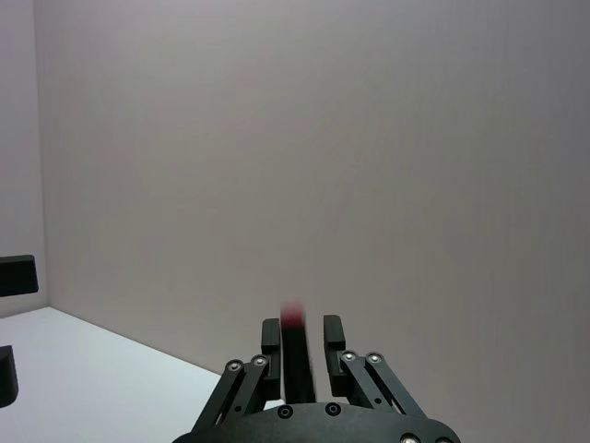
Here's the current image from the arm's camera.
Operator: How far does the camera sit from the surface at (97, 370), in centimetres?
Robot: About 53.2 cm.
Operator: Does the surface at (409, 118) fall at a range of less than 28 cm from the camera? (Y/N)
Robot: N
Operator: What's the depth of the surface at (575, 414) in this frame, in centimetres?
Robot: Its depth is about 32.4 cm.
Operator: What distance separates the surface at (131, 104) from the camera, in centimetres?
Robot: The camera is 59.1 cm from the surface at (131, 104).
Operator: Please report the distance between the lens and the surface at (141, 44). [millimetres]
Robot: Depth: 557 mm.
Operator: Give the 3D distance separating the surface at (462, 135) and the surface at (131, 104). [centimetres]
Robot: It comes to 50.3 cm.
